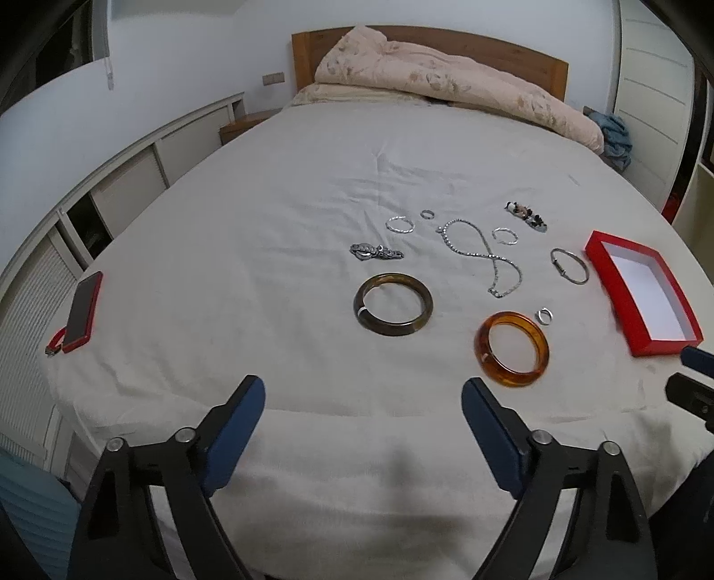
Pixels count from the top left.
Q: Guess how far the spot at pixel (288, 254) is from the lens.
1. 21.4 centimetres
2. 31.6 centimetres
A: 2.
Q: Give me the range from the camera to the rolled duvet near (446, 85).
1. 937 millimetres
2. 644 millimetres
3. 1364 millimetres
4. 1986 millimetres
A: 1.
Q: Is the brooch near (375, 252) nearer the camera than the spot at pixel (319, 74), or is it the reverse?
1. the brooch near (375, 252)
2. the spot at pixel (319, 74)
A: 1.
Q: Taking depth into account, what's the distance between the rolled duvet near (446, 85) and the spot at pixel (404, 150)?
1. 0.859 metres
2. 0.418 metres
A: 1.
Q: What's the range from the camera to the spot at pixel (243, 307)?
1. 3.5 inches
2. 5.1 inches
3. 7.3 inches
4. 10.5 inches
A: 4.
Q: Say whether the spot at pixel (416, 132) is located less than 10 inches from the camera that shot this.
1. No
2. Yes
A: 1.
